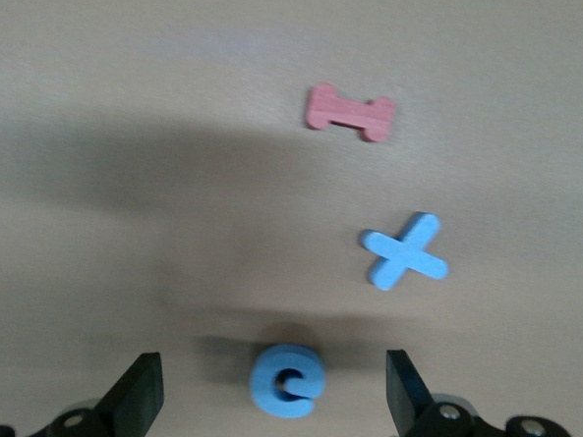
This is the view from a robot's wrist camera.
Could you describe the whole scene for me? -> Three small shapes lie on a plain, pale surface: a pink bone-like piece, a blue cross and a blue curled piece. Two black gripper fingers reach in from the bottom corners, on either side of the curled piece. Soft shadows fall across the left and lower parts of the surface.
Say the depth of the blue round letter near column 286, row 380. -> 16.3 cm
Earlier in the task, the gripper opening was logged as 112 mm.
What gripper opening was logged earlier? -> The logged gripper opening was 112 mm.
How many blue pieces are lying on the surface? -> There are two blue pieces.
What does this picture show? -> It shows a few small colored shapes on a pale surface, with the dark fingers of a gripper at the bottom edge.
